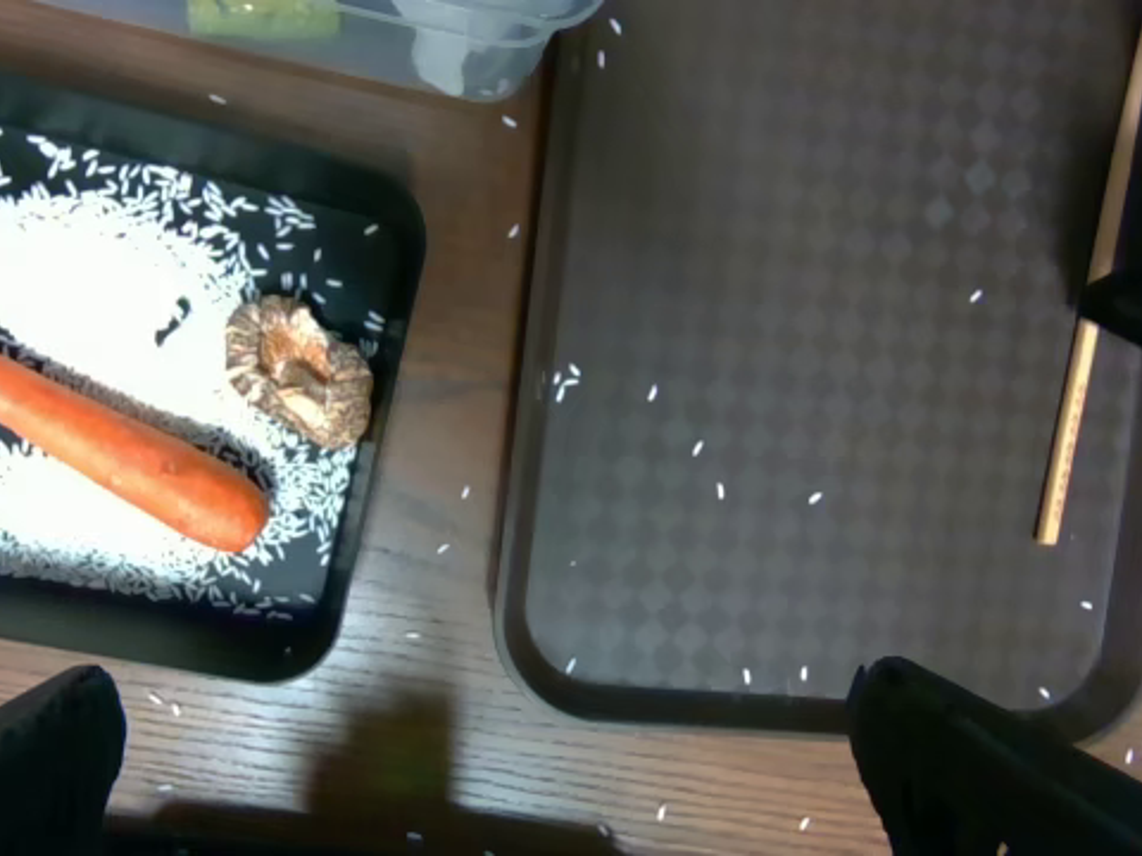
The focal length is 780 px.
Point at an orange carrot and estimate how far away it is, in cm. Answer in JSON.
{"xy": [153, 467], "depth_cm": 27.5}
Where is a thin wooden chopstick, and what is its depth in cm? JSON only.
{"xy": [1109, 227], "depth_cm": 34.0}
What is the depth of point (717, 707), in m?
0.329
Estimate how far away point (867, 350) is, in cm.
33.0
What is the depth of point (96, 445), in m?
0.276
